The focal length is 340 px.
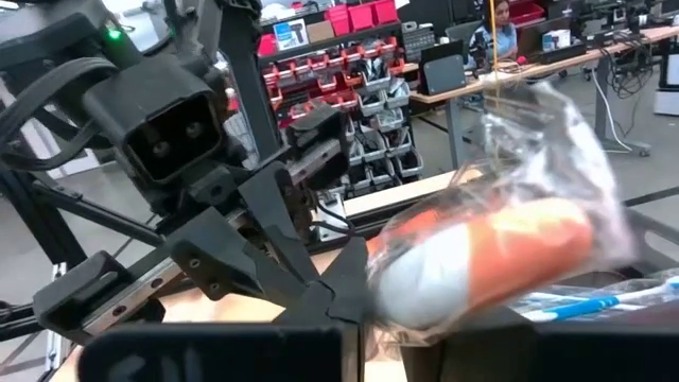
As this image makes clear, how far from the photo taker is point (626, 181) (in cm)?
204.4

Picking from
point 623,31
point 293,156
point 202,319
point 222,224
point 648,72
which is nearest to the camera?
point 222,224

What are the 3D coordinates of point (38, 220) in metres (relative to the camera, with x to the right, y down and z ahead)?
(-0.448, 0.041, 0.503)

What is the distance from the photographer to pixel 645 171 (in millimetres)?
2100

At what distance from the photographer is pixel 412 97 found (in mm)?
2088

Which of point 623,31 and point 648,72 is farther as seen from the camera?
point 648,72

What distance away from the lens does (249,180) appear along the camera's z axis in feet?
0.590

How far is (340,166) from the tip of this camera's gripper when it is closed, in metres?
0.137

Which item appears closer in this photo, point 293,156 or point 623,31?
point 293,156

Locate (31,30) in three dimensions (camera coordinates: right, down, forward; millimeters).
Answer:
(-149, -78, 164)

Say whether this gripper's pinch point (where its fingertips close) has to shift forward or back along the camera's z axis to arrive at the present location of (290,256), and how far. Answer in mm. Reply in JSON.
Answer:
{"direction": "forward", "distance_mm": 57}

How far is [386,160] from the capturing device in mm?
2220

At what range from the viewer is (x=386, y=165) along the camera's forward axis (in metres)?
2.235

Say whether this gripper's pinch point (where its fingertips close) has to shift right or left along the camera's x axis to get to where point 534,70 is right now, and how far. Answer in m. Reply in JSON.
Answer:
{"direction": "right", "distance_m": 1.136}

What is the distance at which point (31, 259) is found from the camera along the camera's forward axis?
3.238 m

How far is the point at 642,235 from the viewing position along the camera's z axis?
33.5 cm

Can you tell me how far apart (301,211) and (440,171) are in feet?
9.224

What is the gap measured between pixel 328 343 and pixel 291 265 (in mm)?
133

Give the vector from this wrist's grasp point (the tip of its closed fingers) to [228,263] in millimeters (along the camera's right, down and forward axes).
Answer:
(-64, 15, 54)

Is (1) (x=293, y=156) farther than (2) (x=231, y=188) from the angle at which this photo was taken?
Yes

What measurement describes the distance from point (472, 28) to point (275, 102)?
1.917m

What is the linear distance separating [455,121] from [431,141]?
124.1cm

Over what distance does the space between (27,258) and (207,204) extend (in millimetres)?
4342

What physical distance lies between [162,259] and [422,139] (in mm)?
3790

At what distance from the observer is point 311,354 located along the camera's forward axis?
1.38 inches

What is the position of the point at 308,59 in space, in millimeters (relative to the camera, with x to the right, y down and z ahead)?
(-194, -784, 2024)

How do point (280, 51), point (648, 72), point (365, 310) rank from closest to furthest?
point (365, 310), point (280, 51), point (648, 72)
